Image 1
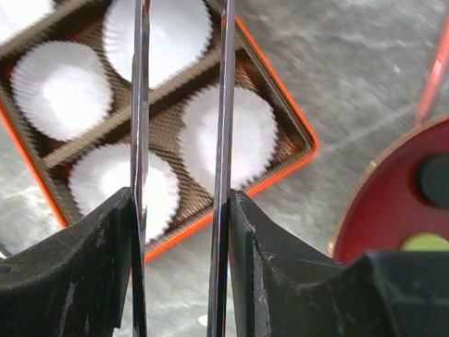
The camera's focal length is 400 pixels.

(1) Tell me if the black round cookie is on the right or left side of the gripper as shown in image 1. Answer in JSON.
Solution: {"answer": "right"}
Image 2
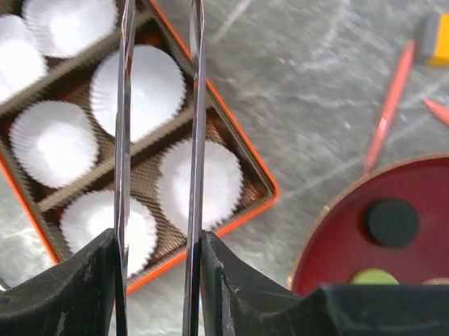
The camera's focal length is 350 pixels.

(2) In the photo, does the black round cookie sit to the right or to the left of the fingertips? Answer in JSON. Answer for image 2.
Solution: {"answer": "right"}
